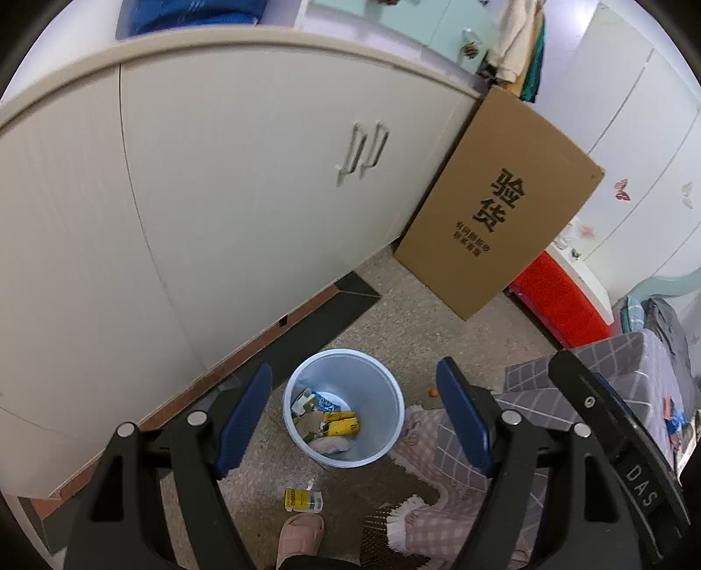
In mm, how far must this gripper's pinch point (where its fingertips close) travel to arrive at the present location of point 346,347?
752

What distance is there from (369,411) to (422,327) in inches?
18.33

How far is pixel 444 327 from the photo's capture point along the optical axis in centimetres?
104.4

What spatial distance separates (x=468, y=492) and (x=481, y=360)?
29.45 inches

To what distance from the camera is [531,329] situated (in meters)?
1.220

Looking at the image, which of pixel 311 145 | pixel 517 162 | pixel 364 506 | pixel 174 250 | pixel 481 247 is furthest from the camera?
pixel 481 247

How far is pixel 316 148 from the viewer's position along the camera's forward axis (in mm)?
363

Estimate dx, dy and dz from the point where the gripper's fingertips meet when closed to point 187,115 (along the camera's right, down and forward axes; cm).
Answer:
(-15.5, -20.2, 4.6)

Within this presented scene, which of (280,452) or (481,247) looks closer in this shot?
(280,452)

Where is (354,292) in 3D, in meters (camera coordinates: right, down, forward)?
(0.007, -0.002, 1.007)

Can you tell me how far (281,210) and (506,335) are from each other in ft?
3.821

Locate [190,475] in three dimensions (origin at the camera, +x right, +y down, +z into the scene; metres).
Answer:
(-0.041, 0.046, 0.047)

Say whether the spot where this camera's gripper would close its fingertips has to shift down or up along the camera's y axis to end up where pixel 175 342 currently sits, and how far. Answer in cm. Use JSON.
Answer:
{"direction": "down", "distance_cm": 5.7}

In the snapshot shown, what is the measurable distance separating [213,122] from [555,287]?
4.682 ft

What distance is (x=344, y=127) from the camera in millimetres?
366

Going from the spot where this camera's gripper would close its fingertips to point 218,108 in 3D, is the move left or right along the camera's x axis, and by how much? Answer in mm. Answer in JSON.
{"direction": "left", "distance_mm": 133}

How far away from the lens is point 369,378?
60.0 centimetres

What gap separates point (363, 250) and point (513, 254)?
537 mm

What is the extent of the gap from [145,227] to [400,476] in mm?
848

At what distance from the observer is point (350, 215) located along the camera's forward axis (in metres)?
0.632

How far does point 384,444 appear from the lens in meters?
0.478

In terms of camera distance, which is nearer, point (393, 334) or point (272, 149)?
point (272, 149)

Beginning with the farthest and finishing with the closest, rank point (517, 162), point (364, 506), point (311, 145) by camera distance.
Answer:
point (517, 162) > point (364, 506) > point (311, 145)

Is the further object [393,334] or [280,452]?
[393,334]

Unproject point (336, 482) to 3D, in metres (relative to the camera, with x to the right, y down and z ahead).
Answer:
(-0.046, 0.525, 0.613)

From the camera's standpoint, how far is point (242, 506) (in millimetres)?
499

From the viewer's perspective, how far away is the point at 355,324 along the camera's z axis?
93.3 cm
